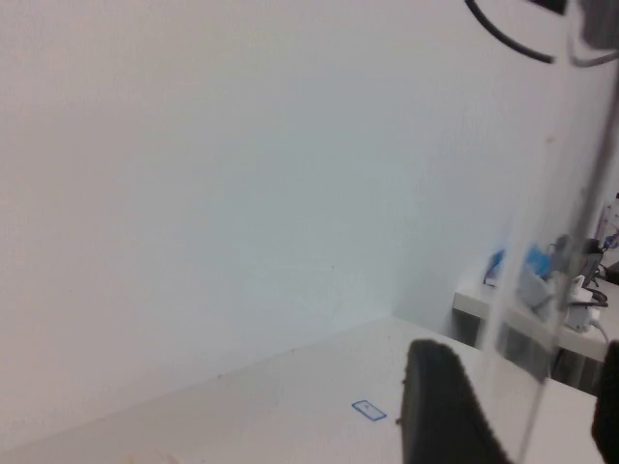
<question>Which is farther out, the surface at <397, 159> or the surface at <114, 326>?</question>
<answer>surface at <397, 159></answer>
<question>Estimate how far the surface at <441, 414> lies from the surface at <114, 326> in the physical scene. Answer in cm. Digits only.</question>
<answer>57.3</answer>
<question>Estimate the camera's range to the surface at <358, 43>. Answer in cm. Digits only.</question>
<answer>76.3</answer>
<question>How far is the surface at <226, 38> to the surface at <106, 310>, in cm? Digits only.</question>
<answer>30.5</answer>
<question>The surface at <441, 414> is how far from the camera, in cm? Digits only.</question>
<answer>8.2</answer>
<question>What depth would a depth sensor at the camera report for the surface at <226, 38>, in cm? Digits only.</question>
<answer>60.6</answer>
<question>quick q: the surface at <106, 310> under 90 cm from the cam?</question>
<answer>Yep</answer>
<question>At what distance from the camera does the surface at <99, 443> appear, in cm? Digits only.</question>
<answer>58.8</answer>
